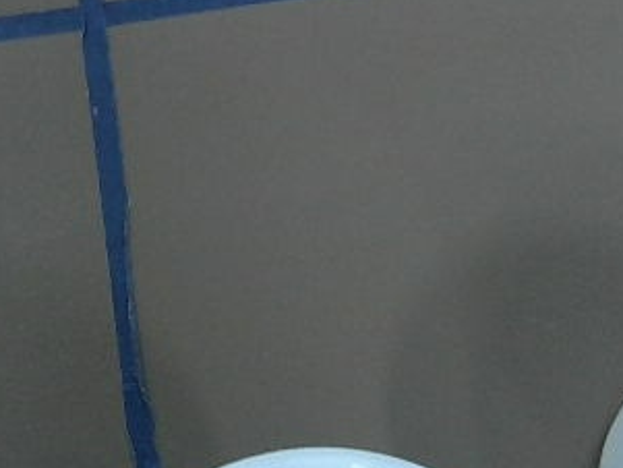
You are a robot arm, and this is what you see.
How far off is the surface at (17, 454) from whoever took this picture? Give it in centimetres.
32.2 centimetres.
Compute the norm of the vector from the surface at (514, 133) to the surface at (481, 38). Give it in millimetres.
38 millimetres.
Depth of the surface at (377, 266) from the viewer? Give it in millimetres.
336 millimetres.
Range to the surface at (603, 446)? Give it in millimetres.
325 millimetres.
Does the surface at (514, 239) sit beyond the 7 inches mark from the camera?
Yes.
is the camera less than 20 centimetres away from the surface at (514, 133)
No.
